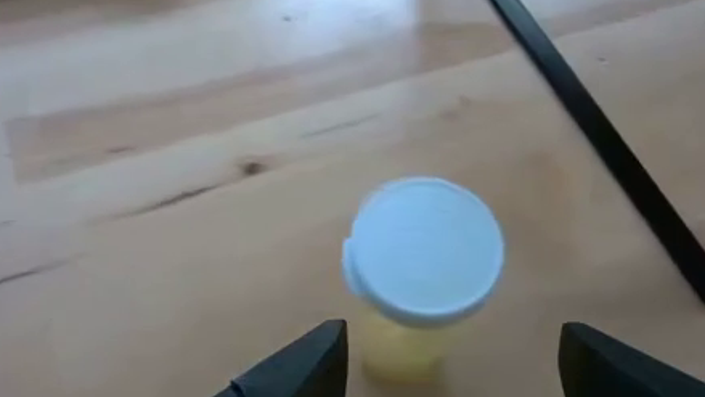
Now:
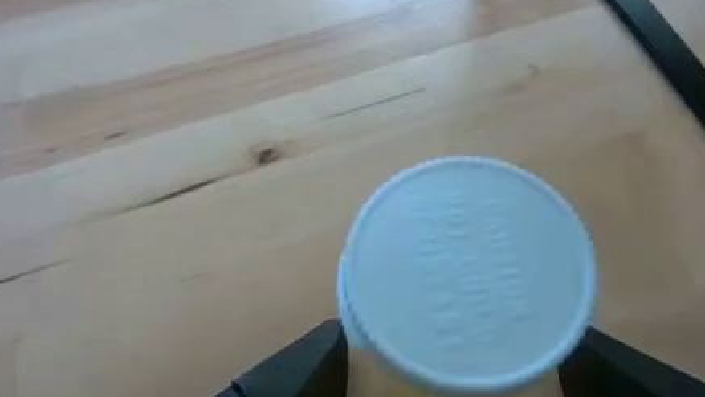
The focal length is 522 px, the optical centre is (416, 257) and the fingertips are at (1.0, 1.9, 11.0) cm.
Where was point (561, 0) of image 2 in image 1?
[485, 45]
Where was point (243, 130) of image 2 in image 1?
[230, 147]
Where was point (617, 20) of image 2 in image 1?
[530, 61]
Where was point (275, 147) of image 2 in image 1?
[258, 161]
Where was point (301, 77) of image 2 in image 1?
[278, 103]
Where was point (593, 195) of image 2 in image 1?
[510, 201]
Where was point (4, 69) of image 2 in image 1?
[14, 89]
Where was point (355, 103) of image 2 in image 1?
[324, 125]
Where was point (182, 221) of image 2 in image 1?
[182, 222]
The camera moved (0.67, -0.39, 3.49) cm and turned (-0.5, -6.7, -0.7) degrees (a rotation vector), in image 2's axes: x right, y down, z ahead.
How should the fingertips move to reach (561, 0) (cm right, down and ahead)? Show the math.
In image 1: (485, 45)
Lens distortion: small
Without the rotation = (485, 45) rotated by (0.5, 6.7, 0.7) degrees = (551, 36)
Disparity in y = 36 - 0 = 36 px
Pixels from centre = 36 - 257 = -221 px
Depth = (focal length * move down - pixels from centre * move ahead) / disparity = (522 * (-0.39) - (-221) * 3.49) / 36 = (-203.58 - (-771.29)) / 36 = 567.71 / 36 = 15.8 cm
Right of the camera = (x - centre x) * depth / focal length = (561 - 416) * 15.8 / 522 = 4.4 cm
Down from the camera = (y - centre y) * depth / focal length = (0 - 257) * 15.8 / 522 = -7.8 cm
Offset = (right, down, depth) - fingertips = (4.4, -7.8, 15.8) - (1.0, 1.9, 11.0) = (3.4, -9.7, 4.8) cm
Between the fingers? no
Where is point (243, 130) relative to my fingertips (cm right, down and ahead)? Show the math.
In image 1: (230, 147)
Lens distortion: small
Without the rotation = (230, 147) rotated by (0.5, 6.7, 0.7) degrees = (297, 144)
Disparity in x = 297 - 243 = 54 px
Pixels from centre = 297 - 416 = -119 px
Depth = (focal length * move right - pixels from centre * move ahead) / disparity = (522 * 0.67 - (-119) * 3.49) / 54 = (349.74 - (-415.31)) / 54 = 765.05 / 54 = 14.2 cm
Right of the camera = (x - centre x) * depth / focal length = (243 - 416) * 14.2 / 522 = -4.7 cm
Down from the camera = (y - centre y) * depth / focal length = (130 - 257) * 14.2 / 522 = -3.5 cm
Offset = (right, down, depth) - fingertips = (-4.7, -3.5, 14.2) - (1.0, 1.9, 11.0) = (-5.7, -5.4, 3.2) cm
Between the fingers? no
